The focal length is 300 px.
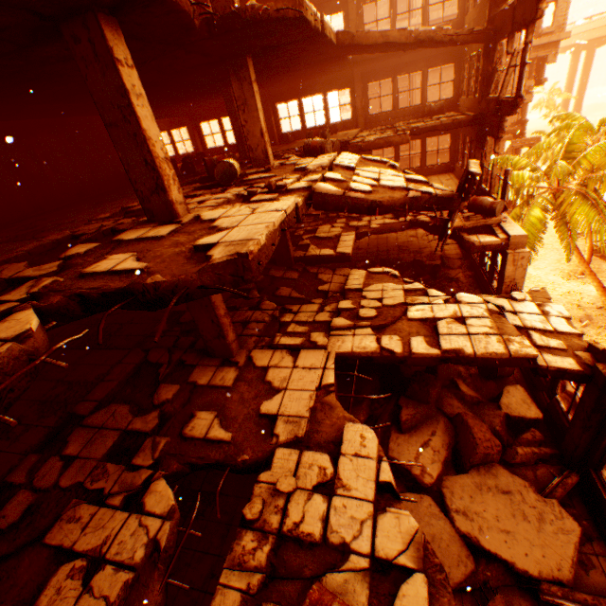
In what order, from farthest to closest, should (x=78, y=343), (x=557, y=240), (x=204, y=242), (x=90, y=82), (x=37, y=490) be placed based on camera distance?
(x=557, y=240), (x=78, y=343), (x=37, y=490), (x=90, y=82), (x=204, y=242)

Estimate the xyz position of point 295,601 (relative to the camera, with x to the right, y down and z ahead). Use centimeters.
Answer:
(-7, 314, 319)

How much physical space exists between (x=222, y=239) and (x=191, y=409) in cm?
361

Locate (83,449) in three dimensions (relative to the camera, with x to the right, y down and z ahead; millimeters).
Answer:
(-3821, 2550, 5281)

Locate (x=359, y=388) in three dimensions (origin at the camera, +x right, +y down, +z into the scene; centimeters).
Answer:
(146, 222, 785)

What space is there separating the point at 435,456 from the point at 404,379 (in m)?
1.86

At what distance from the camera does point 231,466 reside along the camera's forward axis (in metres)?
4.69

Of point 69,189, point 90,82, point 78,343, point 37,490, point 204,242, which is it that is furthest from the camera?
point 69,189

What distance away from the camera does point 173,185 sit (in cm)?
498

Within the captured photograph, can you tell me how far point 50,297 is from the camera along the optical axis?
328cm

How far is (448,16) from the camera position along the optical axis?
2288 centimetres

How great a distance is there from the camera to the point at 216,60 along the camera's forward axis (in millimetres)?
7637

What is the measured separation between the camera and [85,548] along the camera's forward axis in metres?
3.95

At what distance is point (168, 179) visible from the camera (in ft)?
15.9

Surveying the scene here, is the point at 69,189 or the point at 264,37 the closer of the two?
the point at 264,37

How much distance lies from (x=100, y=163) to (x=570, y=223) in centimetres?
2070

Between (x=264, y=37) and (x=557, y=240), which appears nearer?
(x=264, y=37)

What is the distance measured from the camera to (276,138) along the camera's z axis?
1762 centimetres

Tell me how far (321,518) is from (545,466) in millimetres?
5258

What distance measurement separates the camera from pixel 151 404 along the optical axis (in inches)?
237

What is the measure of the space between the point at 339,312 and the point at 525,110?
33.9 meters

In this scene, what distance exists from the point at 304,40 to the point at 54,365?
405 inches

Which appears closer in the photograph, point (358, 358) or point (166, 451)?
point (166, 451)
